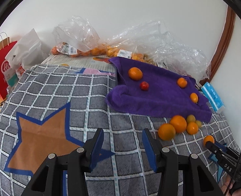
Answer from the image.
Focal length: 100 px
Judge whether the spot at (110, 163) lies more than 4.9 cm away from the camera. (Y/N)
Y.
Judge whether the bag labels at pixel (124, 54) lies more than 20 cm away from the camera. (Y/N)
Y.
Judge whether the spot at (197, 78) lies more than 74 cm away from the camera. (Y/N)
N.
